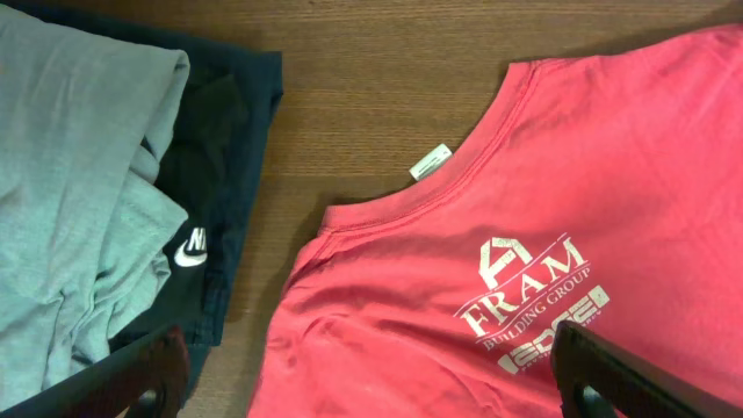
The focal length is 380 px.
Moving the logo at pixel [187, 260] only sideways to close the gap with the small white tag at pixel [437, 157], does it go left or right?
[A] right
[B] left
[A]
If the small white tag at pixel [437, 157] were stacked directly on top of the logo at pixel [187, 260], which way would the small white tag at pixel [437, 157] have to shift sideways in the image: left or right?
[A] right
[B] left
[B]
